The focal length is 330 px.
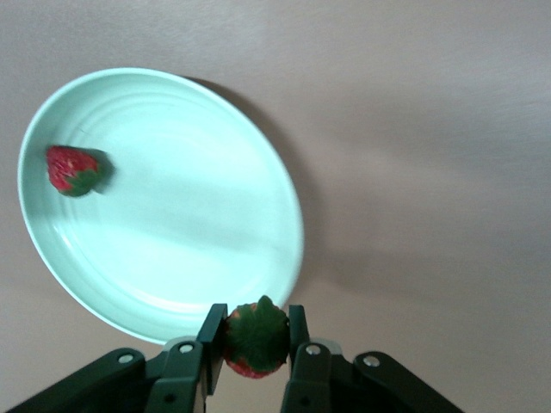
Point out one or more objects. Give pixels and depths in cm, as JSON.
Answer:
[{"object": "pale green plate", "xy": [172, 233], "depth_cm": 24.4}, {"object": "strawberry", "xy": [256, 338], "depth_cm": 13.4}]

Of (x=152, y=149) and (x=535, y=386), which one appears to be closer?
(x=152, y=149)

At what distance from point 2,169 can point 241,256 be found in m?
0.200

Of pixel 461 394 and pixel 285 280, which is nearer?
pixel 285 280

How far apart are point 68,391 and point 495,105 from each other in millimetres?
229

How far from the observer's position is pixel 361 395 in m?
0.104

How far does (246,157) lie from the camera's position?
0.688 feet

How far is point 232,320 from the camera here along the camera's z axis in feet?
0.467

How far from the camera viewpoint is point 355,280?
0.238 metres

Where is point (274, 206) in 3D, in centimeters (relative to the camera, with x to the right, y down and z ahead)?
(-0.3, -0.2, 21.6)

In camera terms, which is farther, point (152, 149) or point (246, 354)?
point (152, 149)

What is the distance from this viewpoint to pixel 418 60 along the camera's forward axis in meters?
0.182

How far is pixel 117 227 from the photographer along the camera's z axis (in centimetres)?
25.1

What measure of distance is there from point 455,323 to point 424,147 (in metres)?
0.131

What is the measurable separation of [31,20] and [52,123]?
66 mm

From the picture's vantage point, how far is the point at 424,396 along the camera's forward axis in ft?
0.306

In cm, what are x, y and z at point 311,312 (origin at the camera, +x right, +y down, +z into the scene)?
(2.5, 7.8, 25.4)

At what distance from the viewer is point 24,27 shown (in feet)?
0.697
